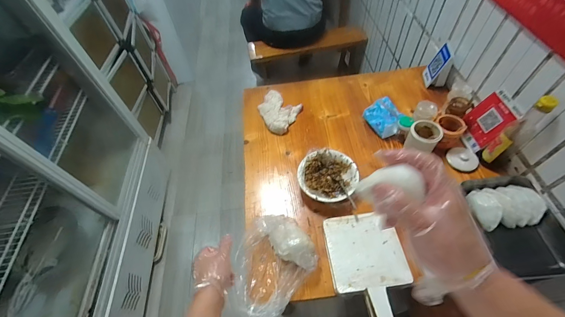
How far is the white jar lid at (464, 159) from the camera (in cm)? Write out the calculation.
Endpoints: (446, 159), (479, 160)
Real span ~ 10.1 cm
Apparent span = sqrt((479 - 446)**2 + (160 - 159)**2) = 33 px
Focal length ~ 260 px
Depth = focal length * real span / apparent span = 260 * 10.1 / 33 = 79.6 cm
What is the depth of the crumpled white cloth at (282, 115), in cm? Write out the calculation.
Endpoints: (299, 103), (280, 135)
Real span ~ 13.7 cm
Apparent span = sqrt((299 - 280)**2 + (135 - 103)**2) = 37 px
Depth = focal length * real span / apparent span = 260 * 13.7 / 37 = 96.3 cm
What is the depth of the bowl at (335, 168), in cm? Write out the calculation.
Endpoints: (296, 176), (359, 176)
Real span ~ 18.9 cm
Apparent span = 359 - 296 = 63 px
Depth = focal length * real span / apparent span = 260 * 18.9 / 63 = 78.0 cm
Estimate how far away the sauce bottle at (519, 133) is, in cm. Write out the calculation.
Endpoints: (484, 161), (557, 99)
Real span ~ 25.8 cm
Apparent span = sqrt((557 - 484)**2 + (161 - 99)**2) = 96 px
Depth = focal length * real span / apparent span = 260 * 25.8 / 96 = 69.9 cm
